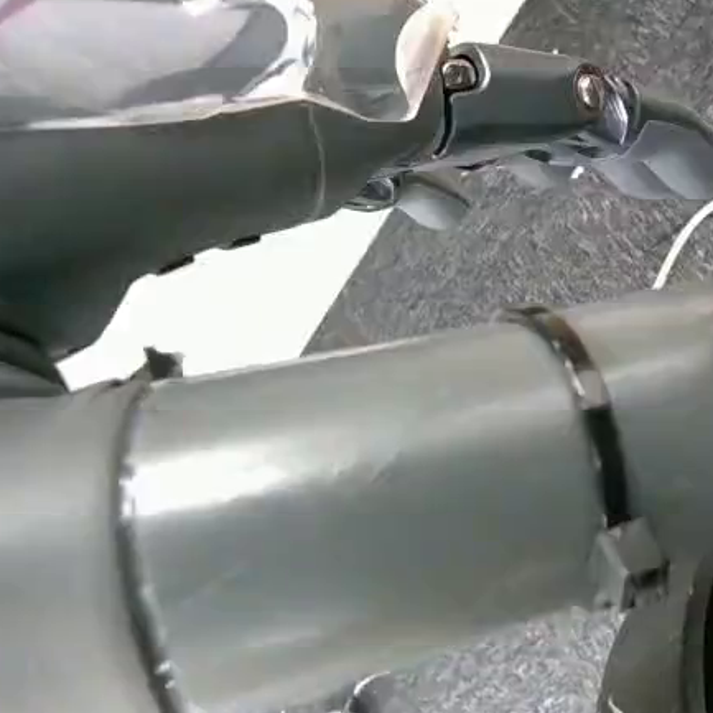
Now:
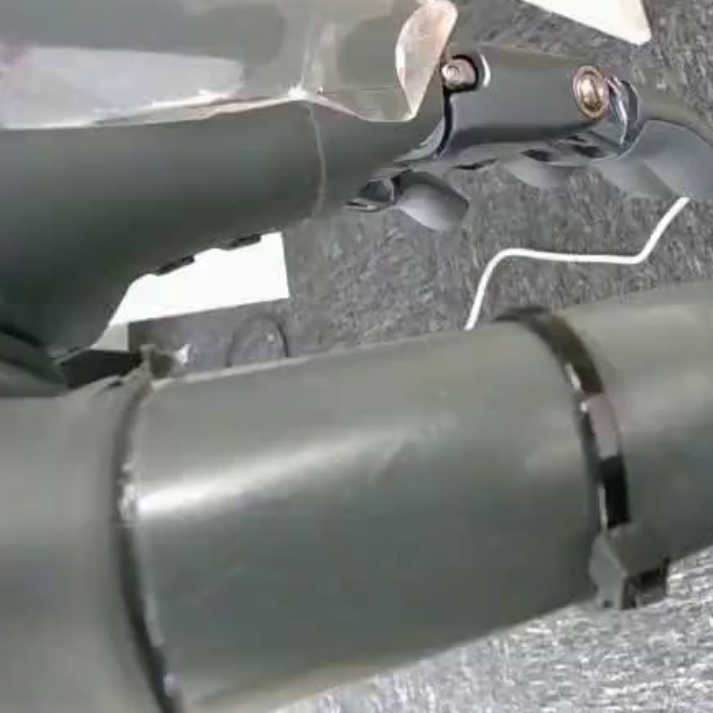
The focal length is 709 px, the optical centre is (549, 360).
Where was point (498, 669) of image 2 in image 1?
out of view
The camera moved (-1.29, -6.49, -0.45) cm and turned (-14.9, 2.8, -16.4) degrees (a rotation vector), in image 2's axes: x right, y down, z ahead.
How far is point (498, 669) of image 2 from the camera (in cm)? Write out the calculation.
Match in image 1: out of view, so can't triangulate
Estimated depth ≈ 78.6 cm
